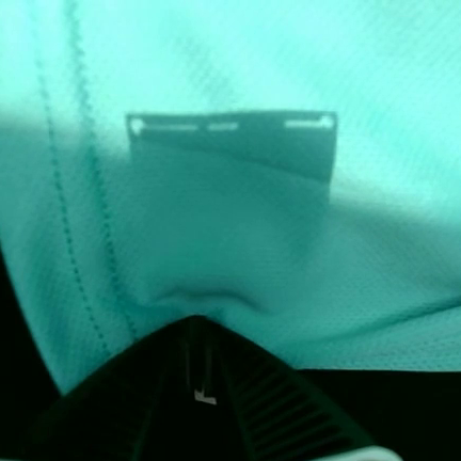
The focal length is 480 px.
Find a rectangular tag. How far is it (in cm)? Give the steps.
Position in the image: (233, 143)
Edge pixels: (124, 213), (327, 213)
Span in pixels = 327 - 124 = 203 px
Physical span ≈ 4.7 cm
Distance = focal length × physical span / span in pixels = 480 × 4.7 / 203 = 11.1 cm
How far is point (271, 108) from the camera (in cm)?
10.5
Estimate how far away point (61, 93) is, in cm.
10.0
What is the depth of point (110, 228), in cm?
11.2
